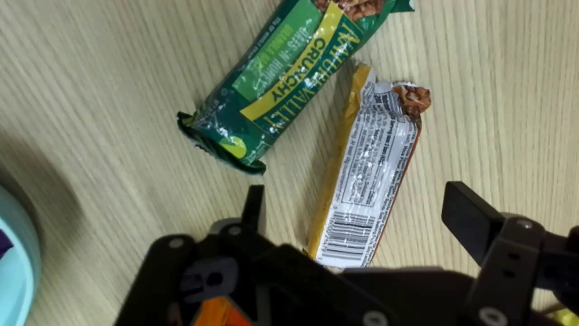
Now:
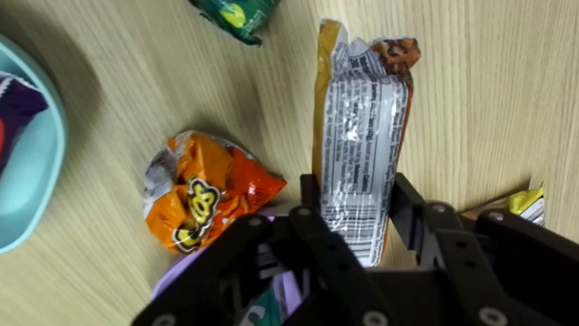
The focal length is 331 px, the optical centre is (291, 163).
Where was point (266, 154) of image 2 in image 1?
hidden
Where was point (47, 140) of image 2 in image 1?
[19, 272]
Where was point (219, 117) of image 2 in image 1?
hidden
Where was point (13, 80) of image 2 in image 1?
out of view
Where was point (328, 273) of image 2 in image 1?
on the gripper
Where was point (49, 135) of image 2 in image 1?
[22, 267]
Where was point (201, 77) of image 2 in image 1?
[198, 200]
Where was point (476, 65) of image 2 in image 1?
[506, 176]
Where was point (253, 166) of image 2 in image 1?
hidden
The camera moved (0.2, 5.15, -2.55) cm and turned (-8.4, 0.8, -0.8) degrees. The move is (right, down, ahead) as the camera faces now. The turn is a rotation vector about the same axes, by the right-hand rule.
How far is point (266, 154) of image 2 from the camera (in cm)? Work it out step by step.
Match in image 1: hidden, so can't triangulate
Depth ≈ 26.7 cm
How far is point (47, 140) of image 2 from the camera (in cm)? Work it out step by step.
Match in image 1: (19, 272)
Lens distortion: small
Without the rotation = (19, 272) rotated by (8.4, -0.8, 0.8) degrees = (20, 218)
Parallax in y = 218 - 140 = 78 px
Pixels from centre = 218 - 163 = 55 px
Depth = (focal length · move down - pixels from centre · move ahead) / parallax = (331 · 5.15 - 55 · (-2.55)) / 78 = (1704.65 - (-140.25)) / 78 = 1844.9 / 78 = 23.7 cm
